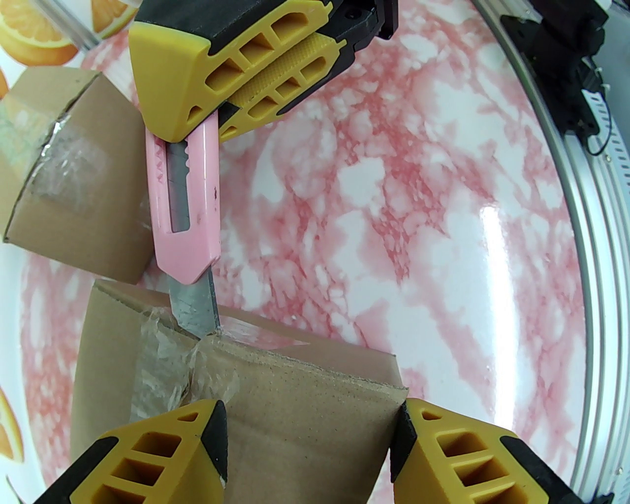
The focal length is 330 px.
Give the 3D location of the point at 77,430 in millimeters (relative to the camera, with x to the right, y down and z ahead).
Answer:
(-97, 75, 97)

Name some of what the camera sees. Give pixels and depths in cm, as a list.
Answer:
- express box (305, 393): 8.3 cm
- pink utility knife (185, 206): 9.8 cm

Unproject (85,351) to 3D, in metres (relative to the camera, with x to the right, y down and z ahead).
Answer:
(-0.089, 0.040, 0.107)

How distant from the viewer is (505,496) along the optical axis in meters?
0.043

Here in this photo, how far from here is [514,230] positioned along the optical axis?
9.52 inches

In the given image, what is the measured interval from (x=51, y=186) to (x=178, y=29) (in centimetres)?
16.7

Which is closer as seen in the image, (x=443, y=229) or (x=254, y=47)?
(x=254, y=47)

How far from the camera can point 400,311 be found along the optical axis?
249mm

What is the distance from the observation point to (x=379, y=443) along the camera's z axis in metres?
0.078

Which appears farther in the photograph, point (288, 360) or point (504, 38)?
point (504, 38)

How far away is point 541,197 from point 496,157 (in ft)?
0.187

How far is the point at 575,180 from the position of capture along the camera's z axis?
0.236 meters

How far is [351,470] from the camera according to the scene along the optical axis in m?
0.077

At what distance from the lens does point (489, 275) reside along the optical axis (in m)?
0.239

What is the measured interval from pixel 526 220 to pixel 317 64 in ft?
0.776

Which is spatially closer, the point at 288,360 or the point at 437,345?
the point at 288,360

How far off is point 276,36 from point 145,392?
0.117 m

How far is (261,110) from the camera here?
113 mm
